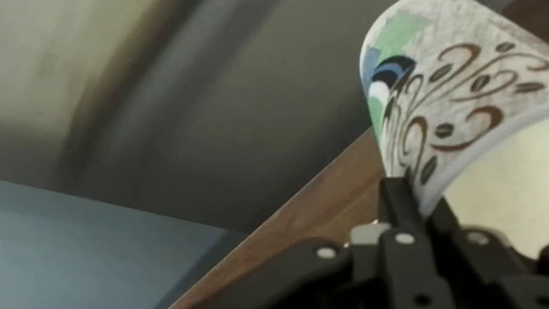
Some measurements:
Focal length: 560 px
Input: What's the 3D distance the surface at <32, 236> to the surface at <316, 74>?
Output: around 354 mm
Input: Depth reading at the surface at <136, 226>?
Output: around 669 mm
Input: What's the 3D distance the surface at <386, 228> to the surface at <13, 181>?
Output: around 482 mm
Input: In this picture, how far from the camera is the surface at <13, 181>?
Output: around 534 mm
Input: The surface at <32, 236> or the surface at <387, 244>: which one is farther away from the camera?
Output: the surface at <32, 236>
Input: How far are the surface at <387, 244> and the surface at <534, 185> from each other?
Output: around 79 mm
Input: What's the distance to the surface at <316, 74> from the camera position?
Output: around 535 mm
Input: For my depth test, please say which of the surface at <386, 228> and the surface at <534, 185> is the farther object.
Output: the surface at <534, 185>
